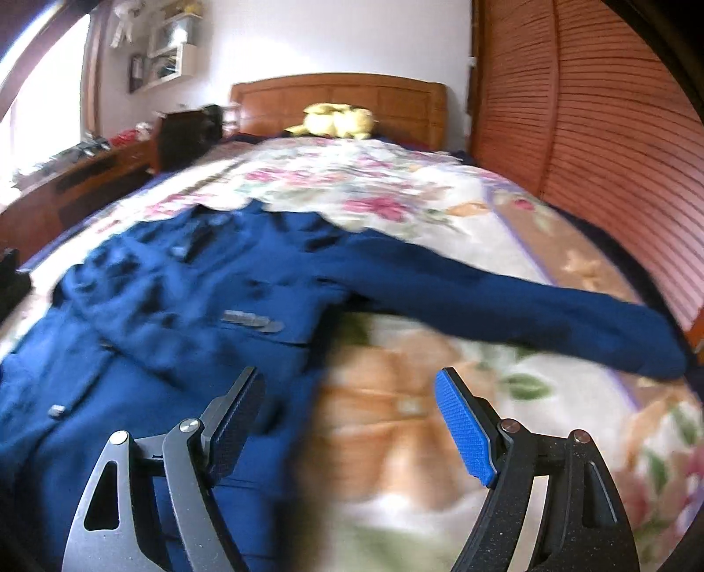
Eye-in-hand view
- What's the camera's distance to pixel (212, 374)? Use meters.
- ~0.183 m
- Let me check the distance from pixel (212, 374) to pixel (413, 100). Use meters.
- ~1.764 m
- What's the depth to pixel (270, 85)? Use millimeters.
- ~1303 mm
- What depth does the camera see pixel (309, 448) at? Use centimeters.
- ~15.5 cm
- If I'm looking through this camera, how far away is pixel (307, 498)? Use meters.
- ~0.126 m
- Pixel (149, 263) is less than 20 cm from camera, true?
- no
